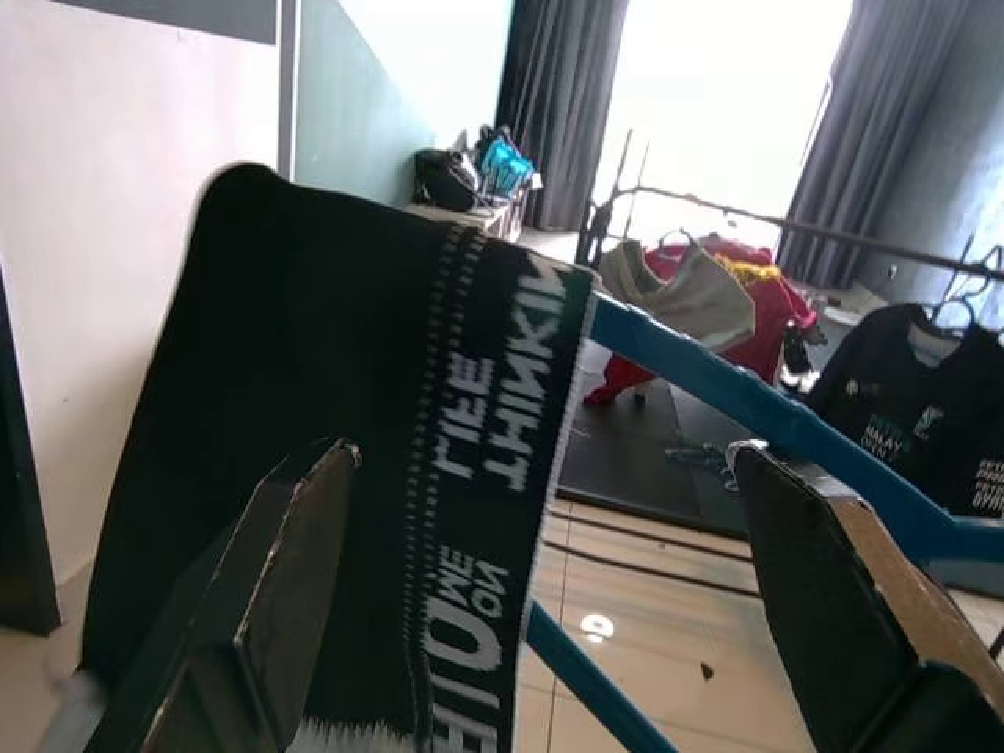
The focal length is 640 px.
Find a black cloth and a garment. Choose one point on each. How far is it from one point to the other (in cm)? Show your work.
Black cloth: pixel (921, 416), depth: about 103.9 cm
Garment: pixel (702, 305), depth: about 104.6 cm
Offset across the image: about 40.3 cm
Depth offset = 104.6 - 103.9 = 0.7 cm
Distance = sqrt(offset across the image^2 + depth offset^2) = sqrt(40.3^2 + 0.7^2) = 40.3 cm
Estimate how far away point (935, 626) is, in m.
0.064
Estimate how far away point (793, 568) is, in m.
0.085
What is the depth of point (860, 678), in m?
0.071
